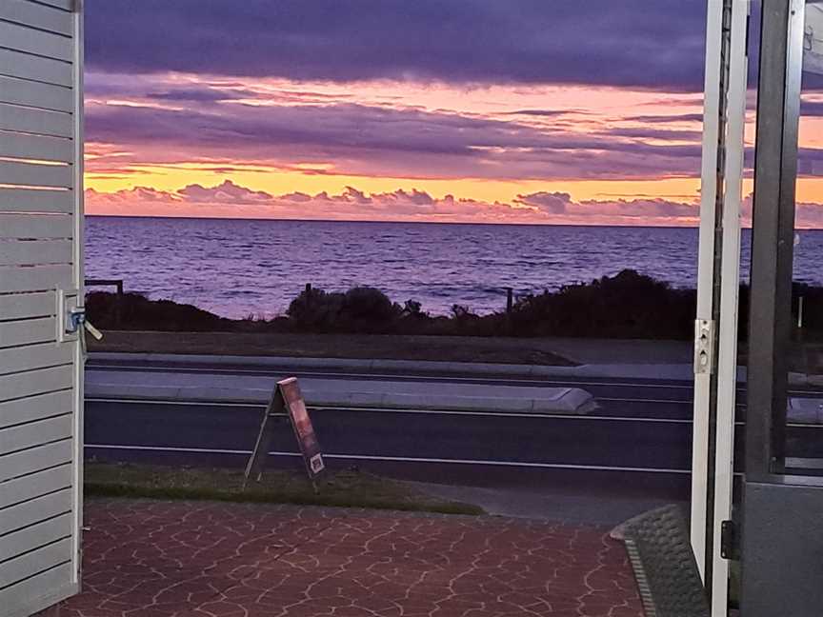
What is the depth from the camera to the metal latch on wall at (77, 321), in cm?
437.5
